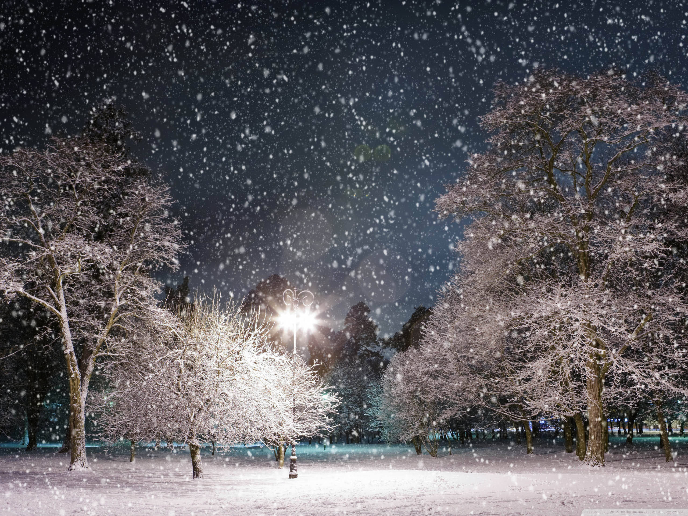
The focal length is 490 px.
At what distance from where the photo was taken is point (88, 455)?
30859 mm

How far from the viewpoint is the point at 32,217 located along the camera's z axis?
17875 mm

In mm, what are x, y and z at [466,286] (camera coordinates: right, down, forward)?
(5742, 1358, 23156)

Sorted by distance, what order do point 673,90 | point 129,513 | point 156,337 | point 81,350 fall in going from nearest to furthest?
point 129,513, point 673,90, point 156,337, point 81,350

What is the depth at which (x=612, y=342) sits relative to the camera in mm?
17562

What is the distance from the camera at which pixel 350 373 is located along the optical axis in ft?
192

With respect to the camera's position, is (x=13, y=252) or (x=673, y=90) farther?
(x=13, y=252)

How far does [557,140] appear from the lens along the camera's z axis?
18.2 meters

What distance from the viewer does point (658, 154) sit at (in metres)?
16.9

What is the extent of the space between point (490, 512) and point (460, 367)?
1644 centimetres

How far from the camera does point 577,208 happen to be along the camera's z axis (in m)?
16.4

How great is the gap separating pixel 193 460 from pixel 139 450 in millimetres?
31452

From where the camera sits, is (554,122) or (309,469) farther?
(309,469)

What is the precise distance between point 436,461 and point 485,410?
61.1ft

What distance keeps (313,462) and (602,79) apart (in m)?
23.7

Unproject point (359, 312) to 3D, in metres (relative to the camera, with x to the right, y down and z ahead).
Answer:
(2.35, 8.29, 75.00)

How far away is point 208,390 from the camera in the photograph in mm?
15727

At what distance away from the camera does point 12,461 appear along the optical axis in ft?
77.2

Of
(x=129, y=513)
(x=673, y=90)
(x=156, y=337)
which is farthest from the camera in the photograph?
(x=156, y=337)

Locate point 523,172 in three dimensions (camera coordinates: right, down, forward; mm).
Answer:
(6731, -3202, 18484)

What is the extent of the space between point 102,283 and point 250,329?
6645 mm

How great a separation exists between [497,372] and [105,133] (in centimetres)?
2405

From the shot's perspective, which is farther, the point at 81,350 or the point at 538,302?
the point at 81,350
